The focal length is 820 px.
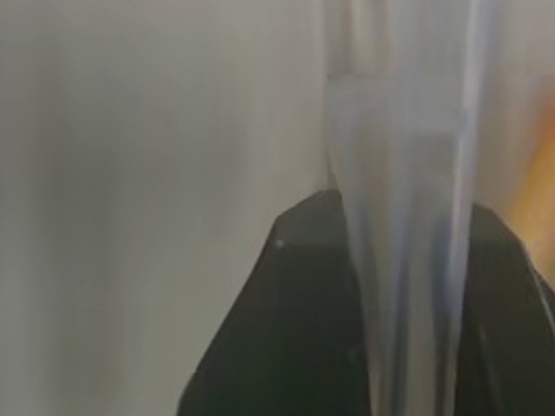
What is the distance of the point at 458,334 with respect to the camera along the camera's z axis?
0.072 meters

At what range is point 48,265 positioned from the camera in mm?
110

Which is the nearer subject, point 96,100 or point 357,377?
point 357,377

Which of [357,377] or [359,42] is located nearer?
[357,377]

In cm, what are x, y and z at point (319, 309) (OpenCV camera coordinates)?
(0.4, 0.8, 7.0)

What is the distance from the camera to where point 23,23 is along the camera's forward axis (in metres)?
0.104

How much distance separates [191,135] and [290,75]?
0.016 metres

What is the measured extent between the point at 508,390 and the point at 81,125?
0.066 metres

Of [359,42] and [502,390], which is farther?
[359,42]

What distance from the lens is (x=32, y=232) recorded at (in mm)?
109

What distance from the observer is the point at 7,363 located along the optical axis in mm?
110

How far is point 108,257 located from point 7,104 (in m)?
0.024

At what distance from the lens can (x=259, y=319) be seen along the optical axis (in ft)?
0.231

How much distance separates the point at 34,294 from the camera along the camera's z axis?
0.361 ft

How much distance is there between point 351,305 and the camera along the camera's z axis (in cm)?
6.9

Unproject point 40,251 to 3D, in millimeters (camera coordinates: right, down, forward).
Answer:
(-31, 6, 110)

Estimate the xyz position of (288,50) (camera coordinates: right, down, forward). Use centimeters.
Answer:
(0.2, -2.2, 11.0)

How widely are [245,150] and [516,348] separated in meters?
0.053

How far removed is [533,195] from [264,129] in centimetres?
3.8

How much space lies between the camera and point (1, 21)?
104mm
